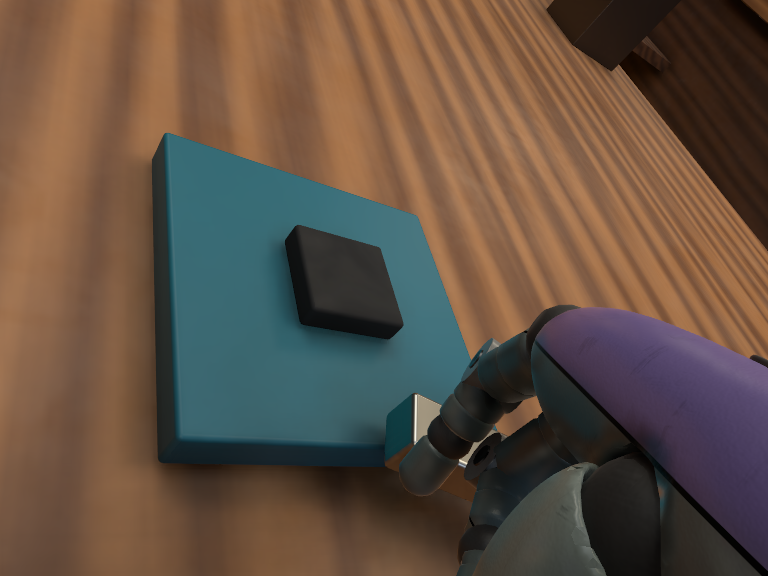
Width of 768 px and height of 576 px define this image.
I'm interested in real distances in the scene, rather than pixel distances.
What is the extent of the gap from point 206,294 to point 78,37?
16.5 cm

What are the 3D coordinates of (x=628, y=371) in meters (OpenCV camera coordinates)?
(0.037, 0.013, 0.090)

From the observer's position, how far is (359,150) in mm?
378

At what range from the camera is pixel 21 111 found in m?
0.238

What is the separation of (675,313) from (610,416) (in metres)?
0.495

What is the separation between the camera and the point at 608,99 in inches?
37.18

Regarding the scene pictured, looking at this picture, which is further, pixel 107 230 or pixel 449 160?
pixel 449 160

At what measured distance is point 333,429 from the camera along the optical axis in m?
0.208

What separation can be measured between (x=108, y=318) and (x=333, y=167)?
0.176 meters

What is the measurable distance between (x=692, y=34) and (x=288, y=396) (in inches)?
91.42

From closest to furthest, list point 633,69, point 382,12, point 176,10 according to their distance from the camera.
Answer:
point 176,10 < point 382,12 < point 633,69

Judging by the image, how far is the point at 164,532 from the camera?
0.173 m

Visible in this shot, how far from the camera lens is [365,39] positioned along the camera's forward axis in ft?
1.641

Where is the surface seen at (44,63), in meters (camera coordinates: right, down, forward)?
(-0.148, -0.098, 0.262)

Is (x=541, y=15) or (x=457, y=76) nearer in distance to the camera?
(x=457, y=76)

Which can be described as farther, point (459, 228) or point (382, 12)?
point (382, 12)

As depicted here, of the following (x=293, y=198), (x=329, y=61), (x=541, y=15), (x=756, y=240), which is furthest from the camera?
(x=541, y=15)

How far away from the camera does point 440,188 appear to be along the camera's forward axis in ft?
1.350

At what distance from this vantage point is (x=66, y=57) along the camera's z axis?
273 millimetres

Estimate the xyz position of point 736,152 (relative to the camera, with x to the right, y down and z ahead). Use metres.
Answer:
(1.086, -0.418, 1.860)

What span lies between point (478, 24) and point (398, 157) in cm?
44.0

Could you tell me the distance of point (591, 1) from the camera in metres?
1.036

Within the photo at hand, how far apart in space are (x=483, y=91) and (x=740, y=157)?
63.29 inches
